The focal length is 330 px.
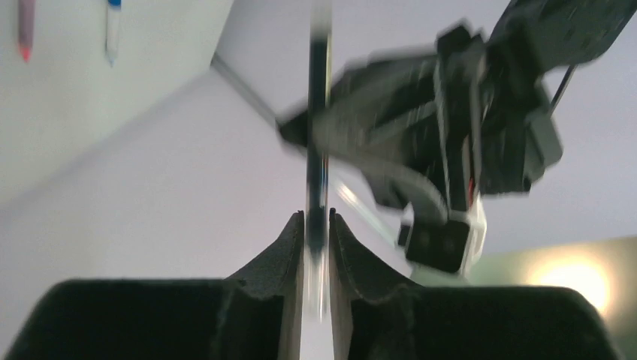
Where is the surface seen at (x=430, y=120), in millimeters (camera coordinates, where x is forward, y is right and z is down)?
(171, 57, -32)

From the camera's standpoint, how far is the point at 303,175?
103.2 centimetres

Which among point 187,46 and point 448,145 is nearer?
point 448,145

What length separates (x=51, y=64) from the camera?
1.424 ft

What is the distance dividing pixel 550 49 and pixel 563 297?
0.25 meters

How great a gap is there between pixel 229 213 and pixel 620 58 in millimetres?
861

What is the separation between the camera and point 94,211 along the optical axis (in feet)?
2.37

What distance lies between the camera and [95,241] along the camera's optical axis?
2.325 ft

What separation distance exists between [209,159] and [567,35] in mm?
827

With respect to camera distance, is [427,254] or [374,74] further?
[427,254]

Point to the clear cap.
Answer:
(318, 187)

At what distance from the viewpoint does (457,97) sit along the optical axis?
17.1cm

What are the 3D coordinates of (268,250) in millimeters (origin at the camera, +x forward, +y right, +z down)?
(95, -16, 21)

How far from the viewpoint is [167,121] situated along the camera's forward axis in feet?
2.82

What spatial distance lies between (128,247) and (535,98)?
81.2 centimetres

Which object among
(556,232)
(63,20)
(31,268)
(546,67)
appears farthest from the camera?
(556,232)

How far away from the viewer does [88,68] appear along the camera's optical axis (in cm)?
50.3

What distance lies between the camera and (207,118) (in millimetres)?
920
